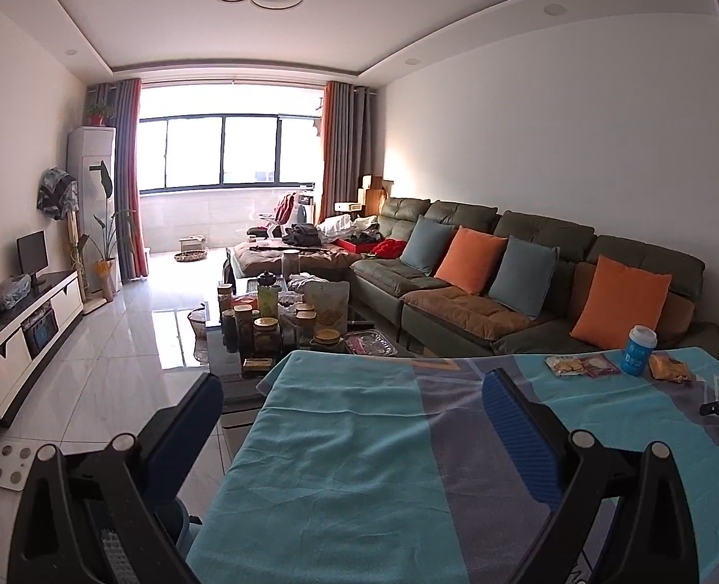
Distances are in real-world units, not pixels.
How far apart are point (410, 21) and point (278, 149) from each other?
3166 mm

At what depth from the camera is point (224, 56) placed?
242.7 cm

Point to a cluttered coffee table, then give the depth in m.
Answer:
[287, 326], 1.129 m

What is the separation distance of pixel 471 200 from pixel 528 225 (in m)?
0.77

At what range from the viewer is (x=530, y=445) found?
75mm

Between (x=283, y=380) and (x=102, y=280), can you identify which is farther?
(x=102, y=280)

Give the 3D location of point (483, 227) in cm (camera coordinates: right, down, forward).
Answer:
(88.3, -45.4, 213.1)

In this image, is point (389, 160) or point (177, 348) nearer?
point (177, 348)

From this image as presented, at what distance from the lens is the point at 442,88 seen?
8.465 feet

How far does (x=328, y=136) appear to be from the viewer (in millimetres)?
3522

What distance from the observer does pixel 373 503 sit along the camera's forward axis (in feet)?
0.75

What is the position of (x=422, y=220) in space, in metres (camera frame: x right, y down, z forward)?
(0.494, -0.564, 2.455)

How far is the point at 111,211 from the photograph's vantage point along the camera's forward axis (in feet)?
8.05

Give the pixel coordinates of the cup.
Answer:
(640,350)

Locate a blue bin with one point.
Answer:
(178, 524)

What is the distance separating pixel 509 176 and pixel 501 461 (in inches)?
90.99

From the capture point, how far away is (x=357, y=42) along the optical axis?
7.844 ft

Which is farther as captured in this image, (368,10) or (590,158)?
(368,10)

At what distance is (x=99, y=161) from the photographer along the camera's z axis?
2191 millimetres

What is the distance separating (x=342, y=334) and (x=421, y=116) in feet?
8.94
